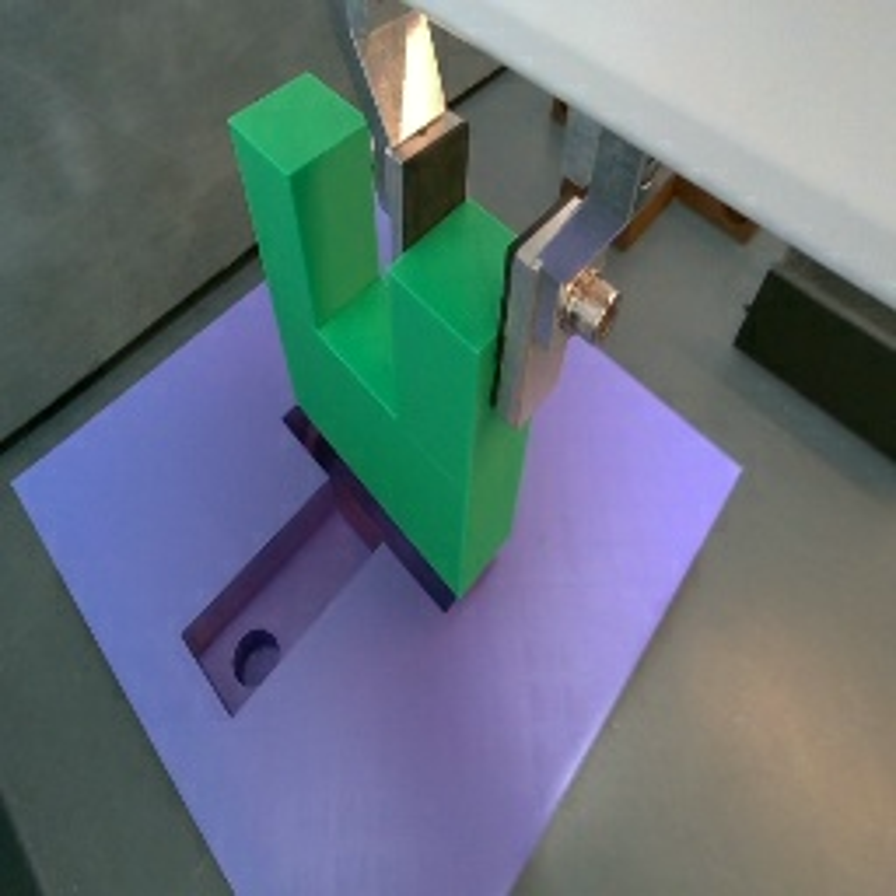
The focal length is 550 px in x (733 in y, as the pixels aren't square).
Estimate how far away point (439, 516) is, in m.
0.178
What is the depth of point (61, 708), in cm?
24.7
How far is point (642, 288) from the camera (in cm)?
37.7
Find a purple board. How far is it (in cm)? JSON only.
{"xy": [404, 743], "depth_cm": 19.3}
